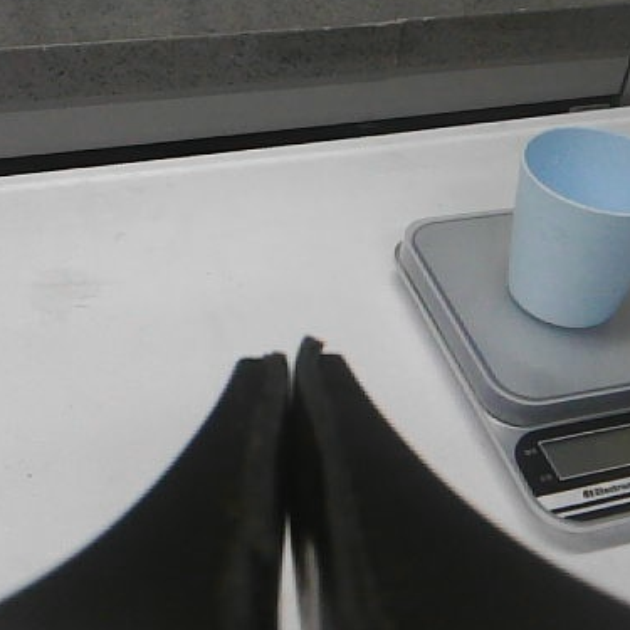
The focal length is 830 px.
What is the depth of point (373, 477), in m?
0.08
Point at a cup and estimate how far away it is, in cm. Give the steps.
Location: (598, 194)
Opposite edges: (532, 315), (622, 135)
Size in pixels = sqrt((622 - 532)**2 + (315 - 135)**2) = 201 px
True size ~ 10.1 cm
Distance = focal length * true size / size in pixels = 830 * 10.1 / 201 = 41.7 cm
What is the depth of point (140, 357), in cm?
44.0
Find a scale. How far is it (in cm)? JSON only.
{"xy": [629, 420], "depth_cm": 39.9}
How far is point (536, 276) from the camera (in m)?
0.41
